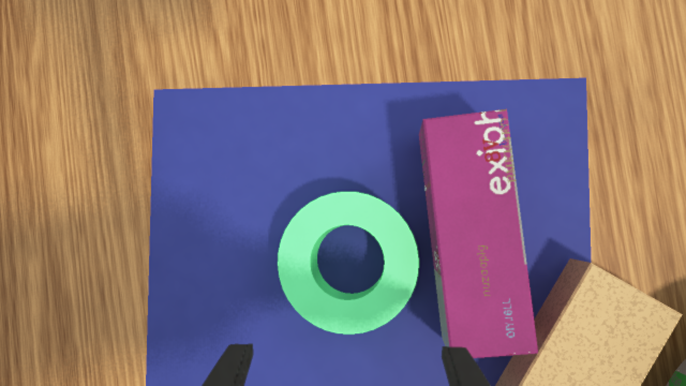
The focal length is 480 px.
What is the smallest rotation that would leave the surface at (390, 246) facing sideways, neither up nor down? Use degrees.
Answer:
90
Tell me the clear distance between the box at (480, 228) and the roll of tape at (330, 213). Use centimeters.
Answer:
0.7
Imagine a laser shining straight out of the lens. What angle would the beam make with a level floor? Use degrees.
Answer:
83
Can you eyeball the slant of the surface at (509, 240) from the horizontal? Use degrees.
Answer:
0
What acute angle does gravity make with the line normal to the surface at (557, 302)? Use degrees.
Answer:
90
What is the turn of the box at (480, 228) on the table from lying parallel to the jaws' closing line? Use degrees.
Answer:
84
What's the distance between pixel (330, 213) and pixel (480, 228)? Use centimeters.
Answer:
6.3
